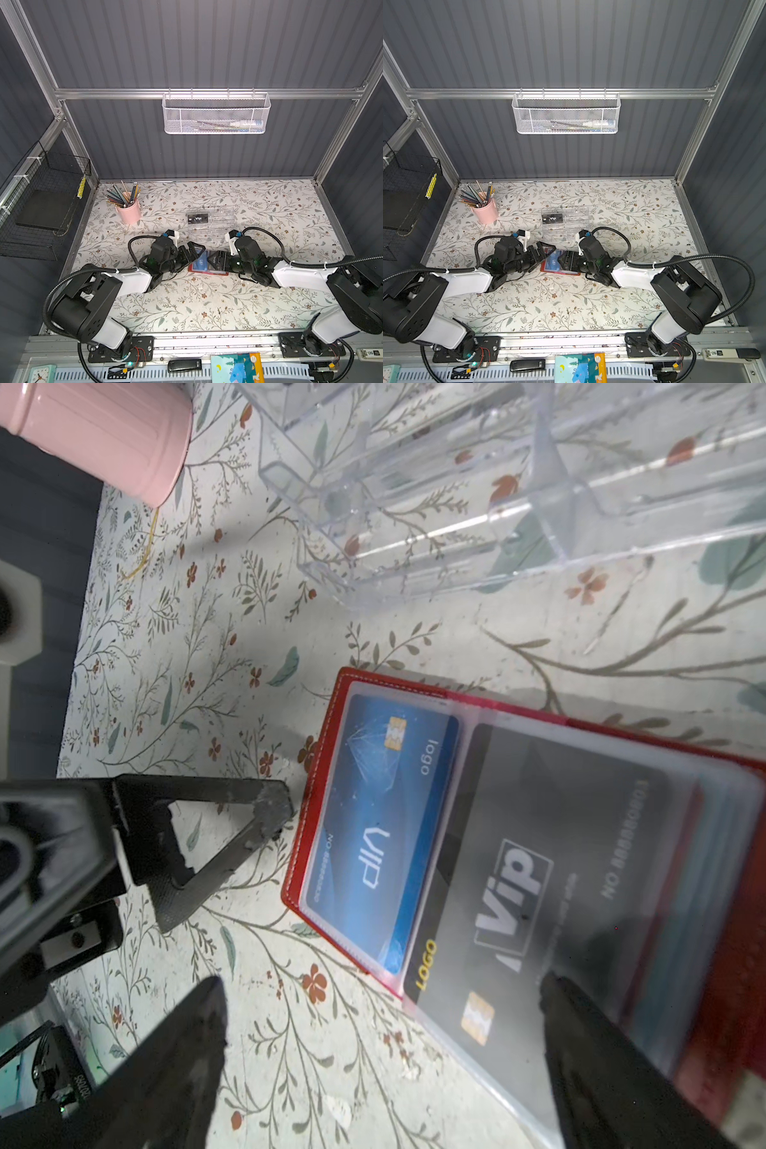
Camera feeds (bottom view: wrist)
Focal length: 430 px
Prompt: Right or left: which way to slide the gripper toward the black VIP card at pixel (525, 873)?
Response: Right

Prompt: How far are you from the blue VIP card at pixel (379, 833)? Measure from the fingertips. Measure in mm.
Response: 61 mm

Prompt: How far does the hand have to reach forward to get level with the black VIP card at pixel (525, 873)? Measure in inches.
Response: 1.1 in

